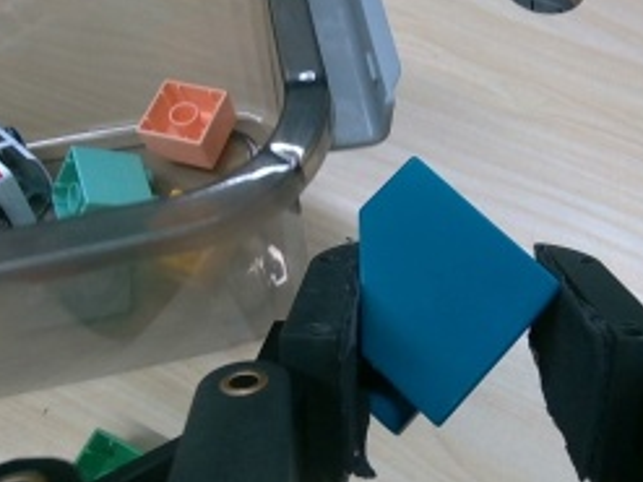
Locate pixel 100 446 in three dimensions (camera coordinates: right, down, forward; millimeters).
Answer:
(-78, 74, 212)

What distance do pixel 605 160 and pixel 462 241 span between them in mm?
220

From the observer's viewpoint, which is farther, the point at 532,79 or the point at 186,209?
the point at 532,79

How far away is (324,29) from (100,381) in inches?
6.56

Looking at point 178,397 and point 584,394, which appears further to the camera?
point 178,397

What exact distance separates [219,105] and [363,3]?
11.7cm

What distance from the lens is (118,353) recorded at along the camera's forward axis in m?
0.228

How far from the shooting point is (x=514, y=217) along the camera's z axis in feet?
0.846

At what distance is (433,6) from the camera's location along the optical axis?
32.9cm

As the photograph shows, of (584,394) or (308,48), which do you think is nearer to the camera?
(584,394)

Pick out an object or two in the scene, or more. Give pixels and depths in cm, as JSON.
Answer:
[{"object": "orange brick", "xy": [186, 121], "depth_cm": 27.8}, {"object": "blue plastic brick", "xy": [446, 285], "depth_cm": 8.7}, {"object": "green brick", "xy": [102, 183], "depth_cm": 25.4}]

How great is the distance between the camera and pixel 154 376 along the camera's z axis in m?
0.243

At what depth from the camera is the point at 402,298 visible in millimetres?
89

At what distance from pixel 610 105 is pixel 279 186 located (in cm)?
23.4

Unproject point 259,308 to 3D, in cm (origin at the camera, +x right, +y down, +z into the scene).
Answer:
(-2.2, 2.5, 21.1)

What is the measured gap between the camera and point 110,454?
216mm

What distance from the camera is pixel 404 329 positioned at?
0.289 ft

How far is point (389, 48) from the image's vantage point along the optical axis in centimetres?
15.8
